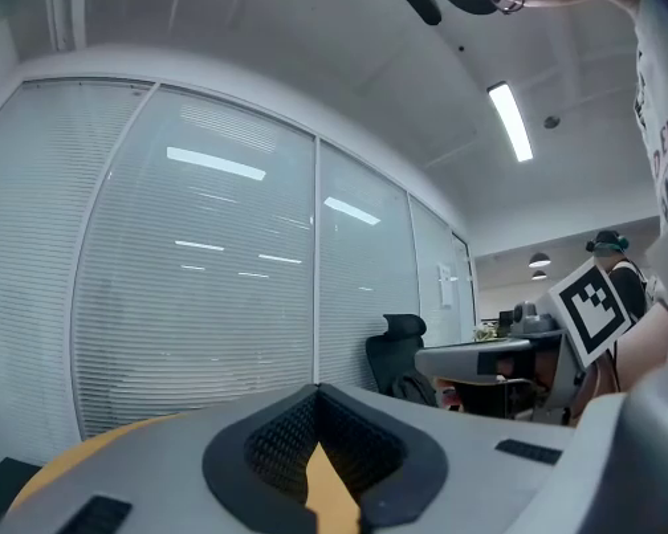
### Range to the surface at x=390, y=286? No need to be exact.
1.4 m

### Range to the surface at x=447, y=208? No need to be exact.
2.8 m

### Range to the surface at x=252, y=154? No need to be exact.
1.0 m

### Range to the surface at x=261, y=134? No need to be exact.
1.0 m

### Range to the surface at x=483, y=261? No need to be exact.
3.2 m

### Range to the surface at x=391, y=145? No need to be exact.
2.1 m

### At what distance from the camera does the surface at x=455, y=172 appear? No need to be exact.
3.0 m

